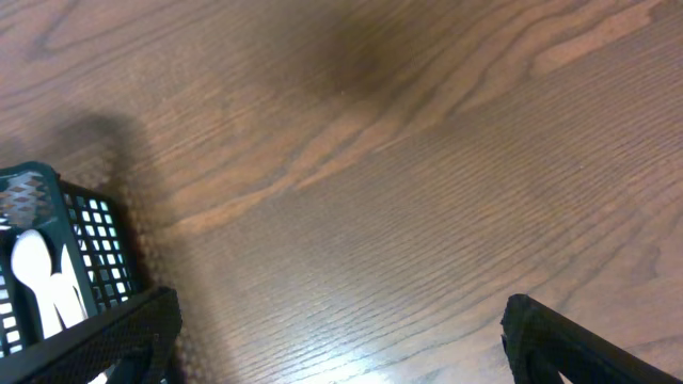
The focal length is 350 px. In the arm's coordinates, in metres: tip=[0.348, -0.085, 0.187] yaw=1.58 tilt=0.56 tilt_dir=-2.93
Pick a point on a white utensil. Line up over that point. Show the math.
White utensil: pixel (32, 262)
Where the gripper would land: (369, 260)
Offset right in the image ≈ -0.301 m
Offset up in the image ≈ -0.006 m
Image right, in the arm's axes = (cos(yaw), sin(yaw)) = (cos(1.58), sin(1.58)) = (-0.009, 1.000)
Image up, in the arm's axes = (-sin(yaw), cos(yaw)) = (-1.000, -0.009)
Move = offset right * image right + offset up * image up = -0.301 * (-0.009, 1.000) + (-0.006) * (-1.000, -0.009) = (0.009, -0.301) m
Goal = tip + move = (0.348, -0.085) + (0.009, -0.301) = (0.357, -0.386) m
Distance to move = sqrt(0.009^2 + (-0.301)^2) = 0.301 m
Already lined up (within 0.02 m)? 0.301 >= 0.02, so no
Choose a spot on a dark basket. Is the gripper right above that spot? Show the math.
Dark basket: pixel (67, 222)
Where the gripper would land: (369, 260)
Offset right in the image ≈ -0.206 m
Offset up in the image ≈ 0.029 m
Image right, in the arm's axes = (cos(yaw), sin(yaw)) = (cos(1.58), sin(1.58)) = (-0.009, 1.000)
Image up, in the arm's axes = (-sin(yaw), cos(yaw)) = (-1.000, -0.009)
Move = offset right * image right + offset up * image up = -0.206 * (-0.009, 1.000) + 0.029 * (-1.000, -0.009) = (-0.027, -0.206) m
Goal = tip + move = (0.348, -0.085) + (-0.027, -0.206) = (0.321, -0.291) m
Distance to move = sqrt((-0.027)^2 + (-0.206)^2) = 0.208 m
Lined up (within 0.02 m)? 0.208 >= 0.02, so no
